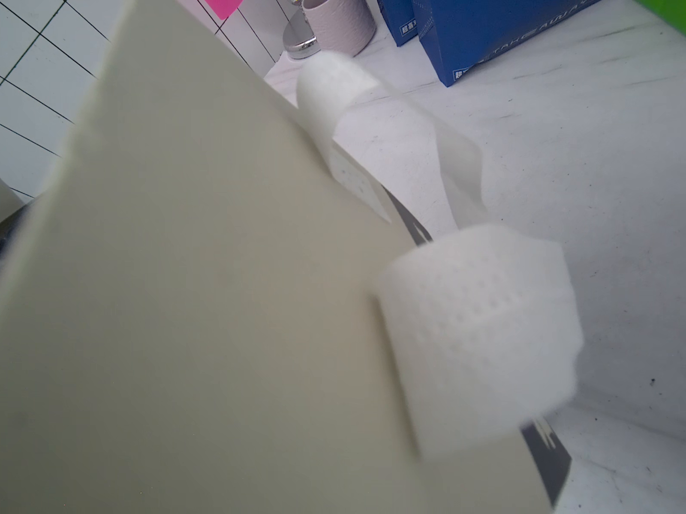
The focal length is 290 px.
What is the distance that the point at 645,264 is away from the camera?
0.211 metres

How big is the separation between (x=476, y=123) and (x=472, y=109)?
0.021 meters

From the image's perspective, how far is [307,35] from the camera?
0.563 metres

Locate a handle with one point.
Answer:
(479, 333)

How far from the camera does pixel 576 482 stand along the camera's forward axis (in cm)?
18.7

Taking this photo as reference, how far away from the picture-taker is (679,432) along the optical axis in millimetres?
173

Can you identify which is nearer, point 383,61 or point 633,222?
point 633,222

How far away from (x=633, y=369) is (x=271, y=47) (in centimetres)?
76.3

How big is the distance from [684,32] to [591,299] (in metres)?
0.264

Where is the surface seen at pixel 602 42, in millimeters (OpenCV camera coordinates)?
(276, -213, 294)

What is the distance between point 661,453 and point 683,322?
8.3cm

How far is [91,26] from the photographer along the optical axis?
47.4 cm

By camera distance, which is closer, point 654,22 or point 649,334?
point 649,334

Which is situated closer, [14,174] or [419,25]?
[419,25]

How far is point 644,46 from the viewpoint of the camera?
0.272m

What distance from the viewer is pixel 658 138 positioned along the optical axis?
238 mm

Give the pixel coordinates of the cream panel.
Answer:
(175, 312)

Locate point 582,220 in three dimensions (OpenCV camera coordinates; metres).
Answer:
(0.209, -0.029, 0.242)

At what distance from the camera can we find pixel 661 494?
16.8 centimetres
